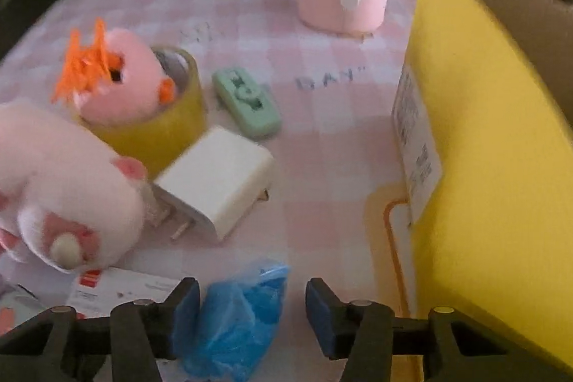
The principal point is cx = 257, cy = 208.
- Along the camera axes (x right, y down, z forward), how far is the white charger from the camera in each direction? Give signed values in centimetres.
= (-1.6, -0.7, 18.3)
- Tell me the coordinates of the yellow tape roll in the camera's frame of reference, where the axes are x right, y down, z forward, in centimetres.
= (-4.8, -4.1, 19.2)
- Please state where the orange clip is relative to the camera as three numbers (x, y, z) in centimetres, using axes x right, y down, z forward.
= (-8.3, -6.6, 17.1)
